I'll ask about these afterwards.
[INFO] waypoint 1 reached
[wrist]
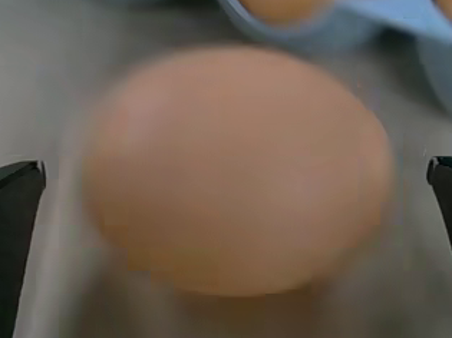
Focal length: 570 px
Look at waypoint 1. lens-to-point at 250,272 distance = 9.1 centimeters
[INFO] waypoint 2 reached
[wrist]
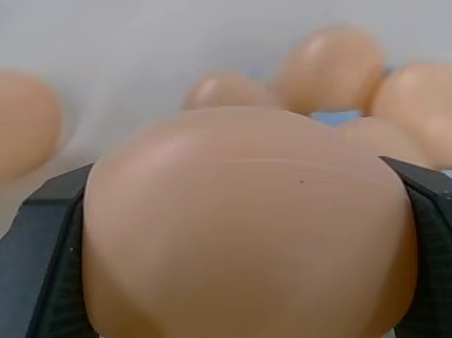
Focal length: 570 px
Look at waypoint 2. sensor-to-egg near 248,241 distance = 7.1 centimeters
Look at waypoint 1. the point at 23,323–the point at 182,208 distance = 3.6 centimeters
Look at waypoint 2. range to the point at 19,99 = 19.6 centimeters
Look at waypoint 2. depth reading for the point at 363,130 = 16.9 centimeters
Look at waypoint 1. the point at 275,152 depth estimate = 8.2 centimeters
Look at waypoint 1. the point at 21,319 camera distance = 9.9 centimeters
